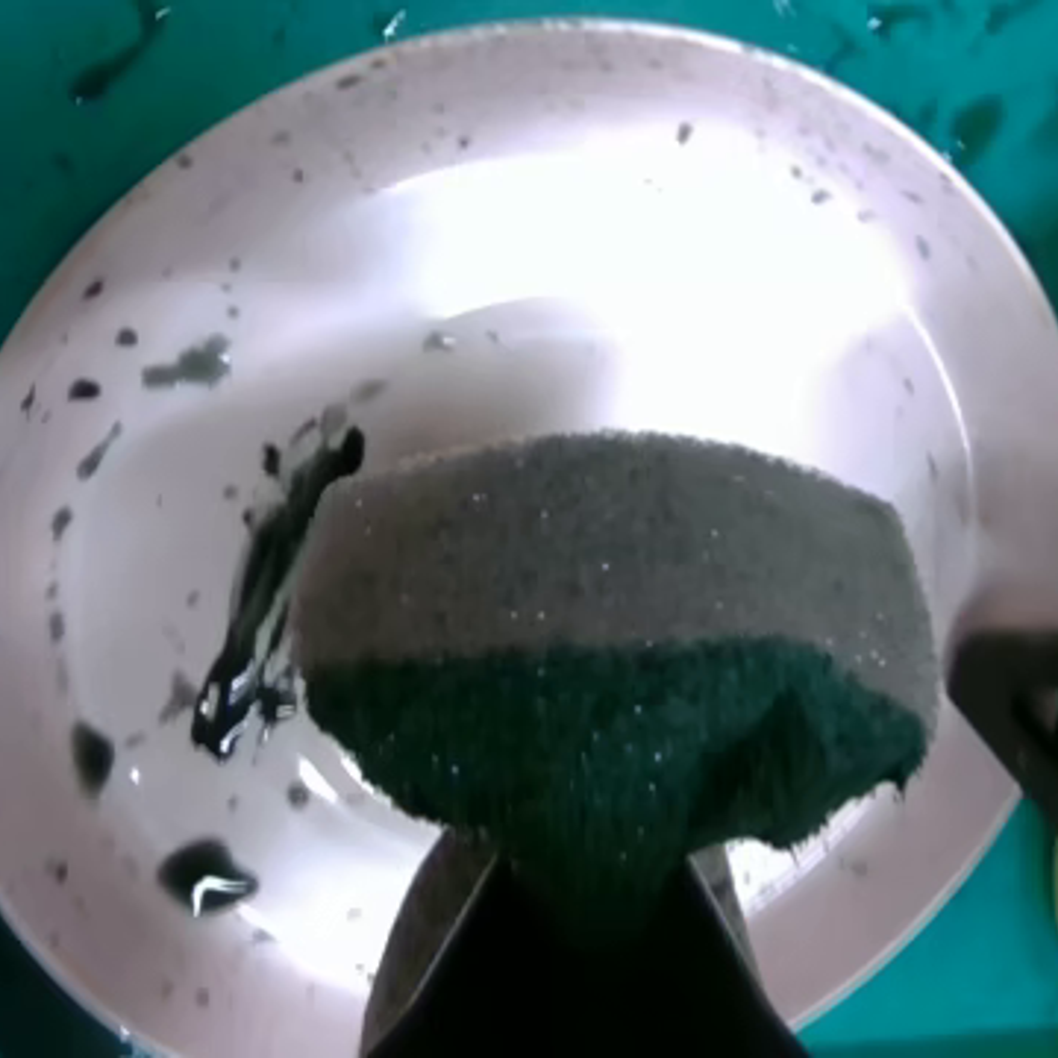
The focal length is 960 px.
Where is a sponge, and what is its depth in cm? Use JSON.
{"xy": [615, 659], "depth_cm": 7.1}
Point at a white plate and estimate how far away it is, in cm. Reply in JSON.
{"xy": [556, 224], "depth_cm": 14.3}
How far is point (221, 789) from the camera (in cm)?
16.2
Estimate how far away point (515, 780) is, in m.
0.072
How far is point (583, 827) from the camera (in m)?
0.071
